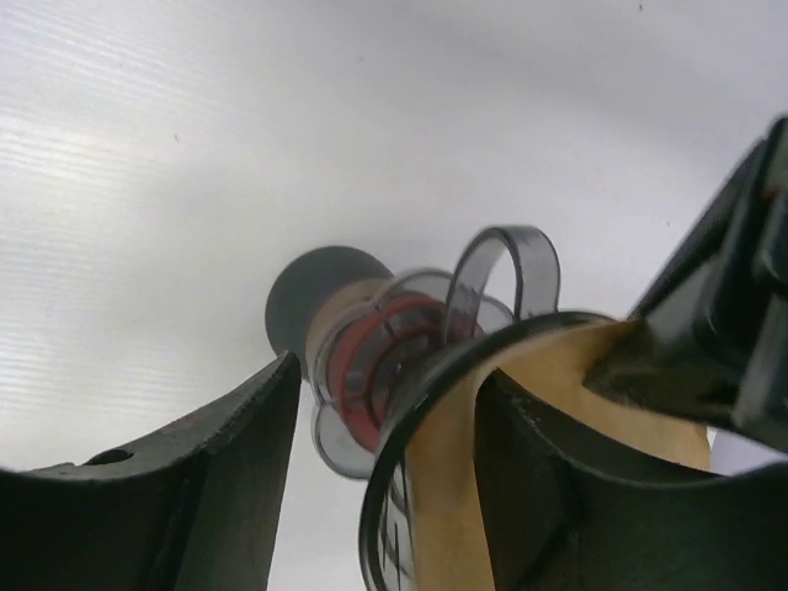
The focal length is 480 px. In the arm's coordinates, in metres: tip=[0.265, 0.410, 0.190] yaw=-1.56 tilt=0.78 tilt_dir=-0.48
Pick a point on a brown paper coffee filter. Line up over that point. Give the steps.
Brown paper coffee filter: at (548, 363)
Where the gripper would land: (268, 281)
Error right in the image ≈ 0.032 m
Error up in the image ≈ 0.008 m, ignoring height (the point only appears below the landing spot because of the viewpoint)
Image right, in the arm's axes = (cos(yaw), sin(yaw)) = (cos(-1.56), sin(-1.56)) = (0.011, -1.000)
Image up, in the arm's axes = (-sin(yaw), cos(yaw)) = (1.000, 0.011)
Move = error right × image right + error up × image up = 0.032 × (0.011, -1.000) + 0.008 × (1.000, 0.011) = (0.008, -0.032) m
New position = tip + move = (0.265, 0.410) + (0.008, -0.032) = (0.273, 0.378) m
Distance to move = √(0.008² + (-0.032)²) = 0.033 m
Already lined up (within 0.02 m)? 0.033 ≥ 0.02, so no
